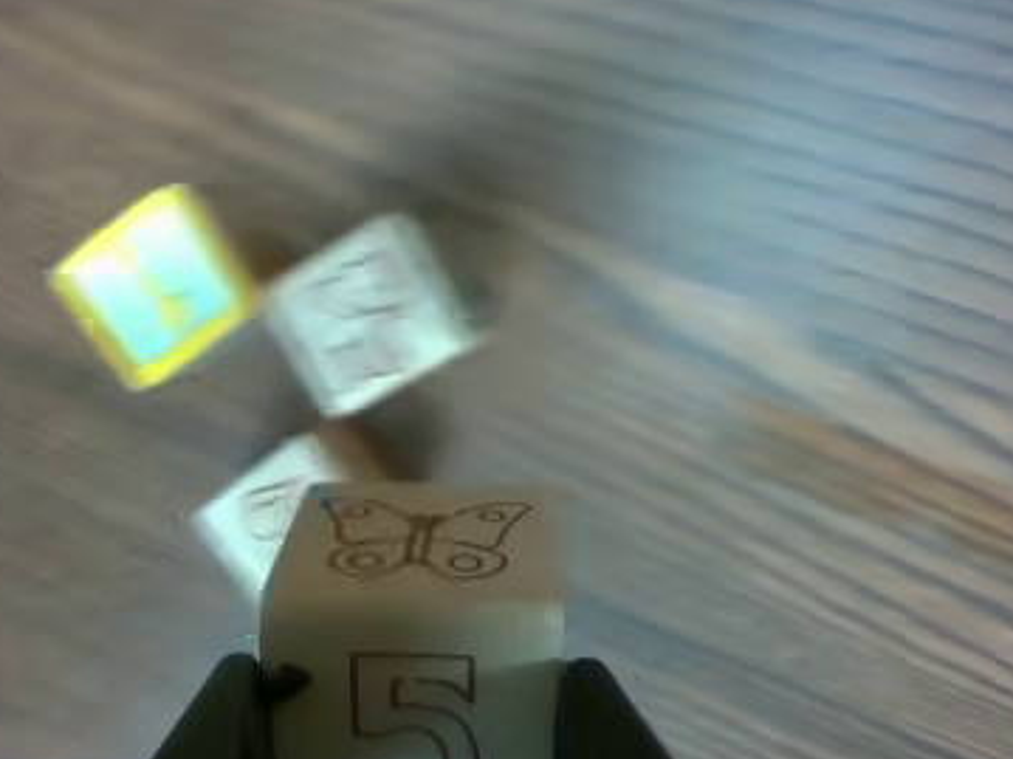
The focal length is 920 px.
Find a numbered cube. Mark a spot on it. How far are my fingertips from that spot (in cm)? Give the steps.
Where the fingertips would meet: at (444, 708), depth ≈ 9.5 cm
Numbered cube: at (413, 610), depth ≈ 8.6 cm
Ahead = object depth − fingertip depth = 8.6 − 9.5 = -0.9 cm
Right of the fingertips ≈ -0.3 cm
Down from the fingertips ≈ -1.2 cm
Distance = √(ahead² + right² + down²) = √((-0.9)² + (-0.3)² + (-1.2)²) = 1.5 cm
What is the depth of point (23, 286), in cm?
21.1
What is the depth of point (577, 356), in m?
0.20
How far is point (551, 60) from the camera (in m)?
0.19
